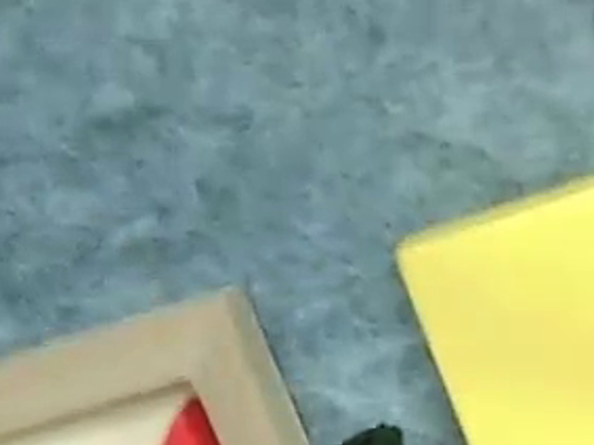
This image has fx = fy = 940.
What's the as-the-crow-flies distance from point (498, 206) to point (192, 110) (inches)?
~1.8 inches
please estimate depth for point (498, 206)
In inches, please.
It's about 5.3 inches away.
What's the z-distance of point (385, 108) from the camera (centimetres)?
13.5 centimetres.
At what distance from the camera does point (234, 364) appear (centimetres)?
It's roughly 14.2 centimetres from the lens.
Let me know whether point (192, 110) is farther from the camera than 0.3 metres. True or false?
false
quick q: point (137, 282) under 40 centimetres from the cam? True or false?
true
